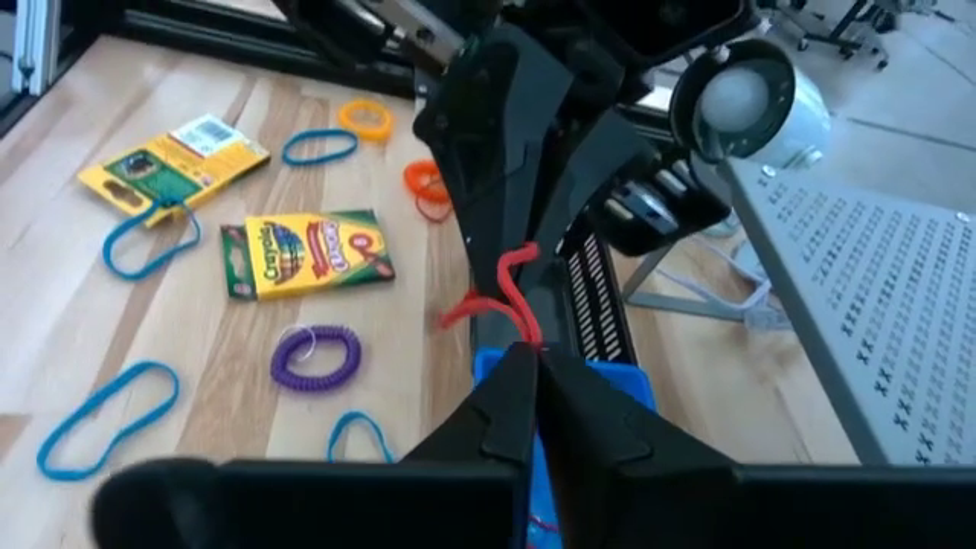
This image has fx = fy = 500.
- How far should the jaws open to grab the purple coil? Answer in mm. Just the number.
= 54
